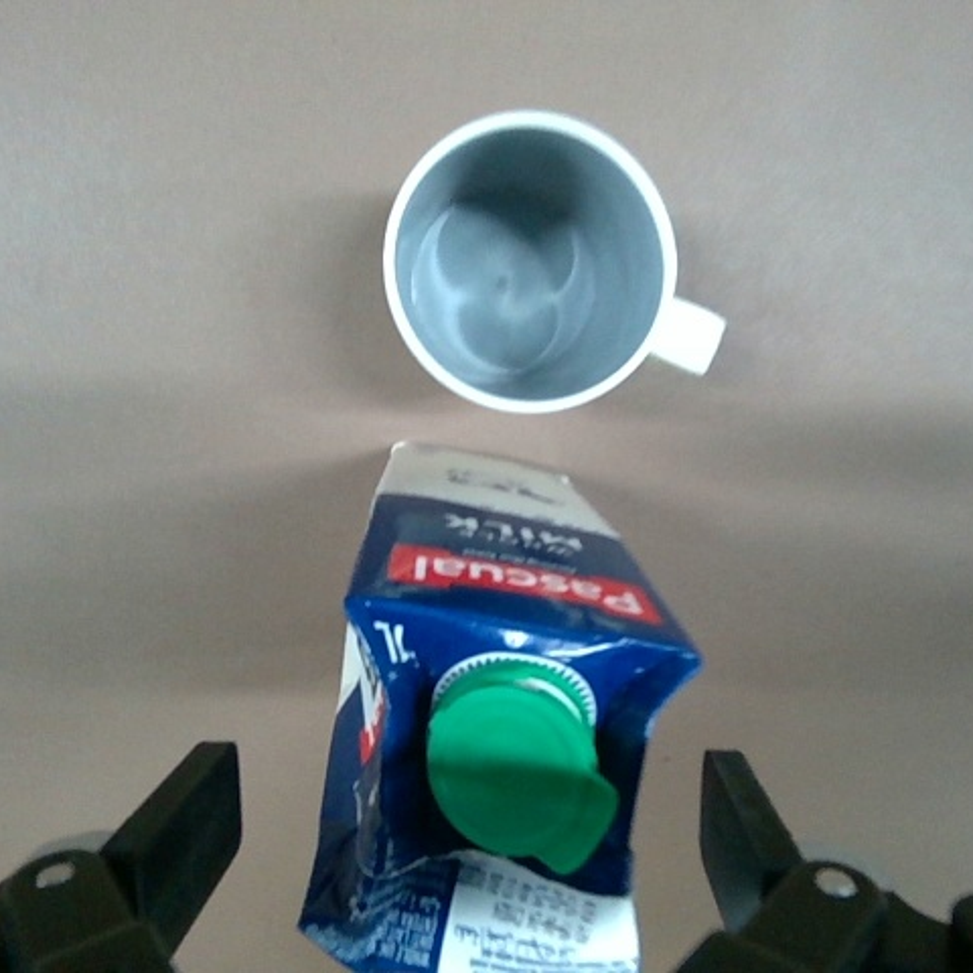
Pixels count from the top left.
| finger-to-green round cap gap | 26 mm |
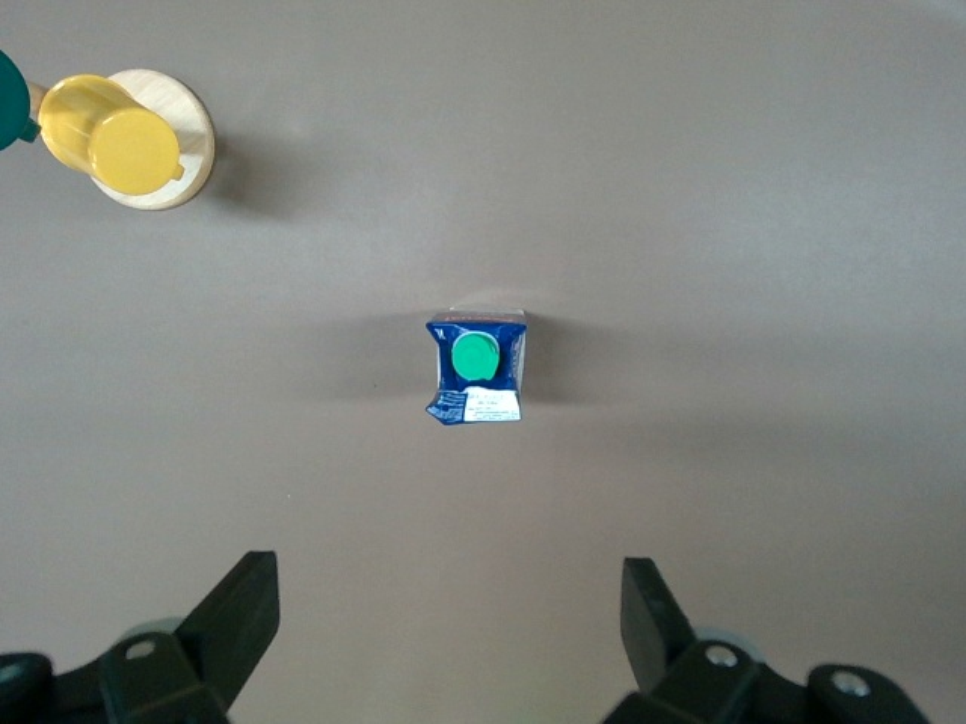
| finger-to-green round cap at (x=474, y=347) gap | 240 mm |
